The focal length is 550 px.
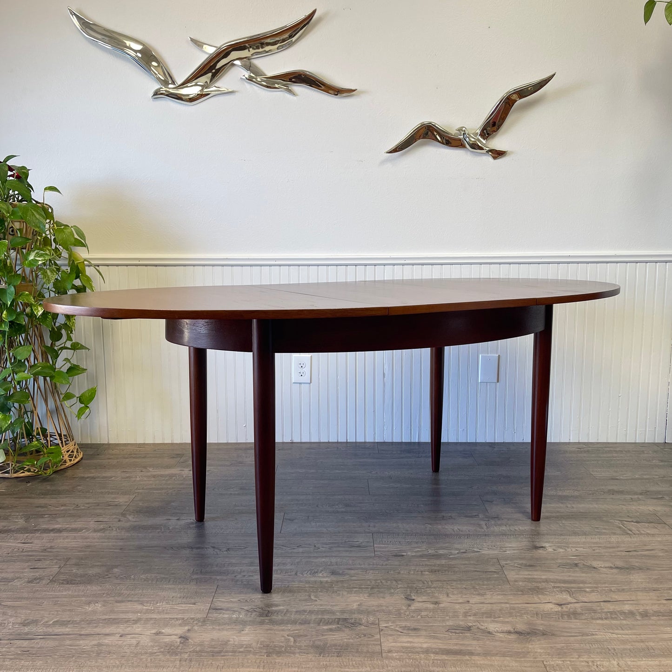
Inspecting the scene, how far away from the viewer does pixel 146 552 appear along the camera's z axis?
1.30 meters

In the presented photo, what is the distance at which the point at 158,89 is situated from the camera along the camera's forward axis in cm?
198

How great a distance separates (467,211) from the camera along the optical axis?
2.06 metres

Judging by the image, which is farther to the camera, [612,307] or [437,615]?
[612,307]

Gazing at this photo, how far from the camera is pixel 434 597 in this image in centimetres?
111

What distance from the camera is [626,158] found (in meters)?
2.03

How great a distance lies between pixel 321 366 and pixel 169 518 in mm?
836

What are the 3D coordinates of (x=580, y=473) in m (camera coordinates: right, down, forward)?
(0.80, 0.45, 1.79)

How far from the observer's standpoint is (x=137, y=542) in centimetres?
135

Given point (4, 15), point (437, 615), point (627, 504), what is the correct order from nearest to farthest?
1. point (437, 615)
2. point (627, 504)
3. point (4, 15)

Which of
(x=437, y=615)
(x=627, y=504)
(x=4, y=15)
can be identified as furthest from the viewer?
(x=4, y=15)

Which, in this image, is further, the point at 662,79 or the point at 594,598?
the point at 662,79

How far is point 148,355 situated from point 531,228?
154cm

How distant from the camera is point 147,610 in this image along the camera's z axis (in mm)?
1073

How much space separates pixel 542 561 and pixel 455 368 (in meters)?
0.95

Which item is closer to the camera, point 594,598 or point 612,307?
point 594,598

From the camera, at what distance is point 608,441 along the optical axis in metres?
2.13

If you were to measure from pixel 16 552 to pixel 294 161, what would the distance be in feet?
4.91

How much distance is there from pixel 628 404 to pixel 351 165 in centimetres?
141

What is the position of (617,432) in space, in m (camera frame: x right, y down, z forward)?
(1.10, 0.38, 2.14)

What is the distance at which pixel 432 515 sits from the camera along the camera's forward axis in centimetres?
149

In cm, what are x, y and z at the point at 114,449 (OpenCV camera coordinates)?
(-84, 43, 207)

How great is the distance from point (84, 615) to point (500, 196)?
5.98 ft
